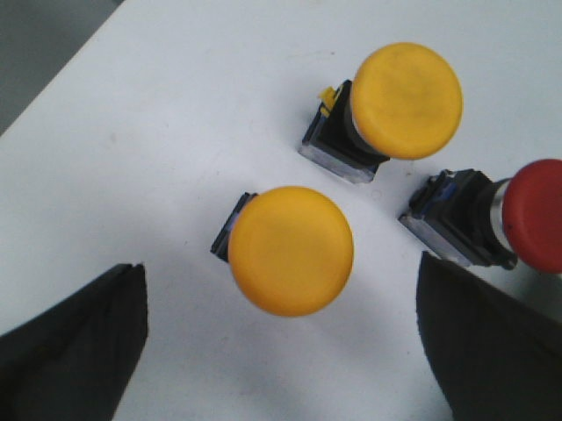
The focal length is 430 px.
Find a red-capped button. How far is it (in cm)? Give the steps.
Location: (531, 212)
Opposite edges: (532, 163), (532, 266)
Span in pixels = 266 - 163 = 103 px
True span ≈ 3.5 cm
Depth = focal length · true span / span in pixels = 430 · 3.5 / 103 = 14.6 cm
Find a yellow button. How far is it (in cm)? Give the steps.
Location: (291, 240)
Opposite edges: (290, 187), (290, 315)
Span in pixels = 315 - 187 = 128 px
True span ≈ 3.8 cm
Depth = focal length · true span / span in pixels = 430 · 3.8 / 128 = 12.8 cm
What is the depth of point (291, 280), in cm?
12.7
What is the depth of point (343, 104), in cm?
17.5
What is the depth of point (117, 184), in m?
0.192
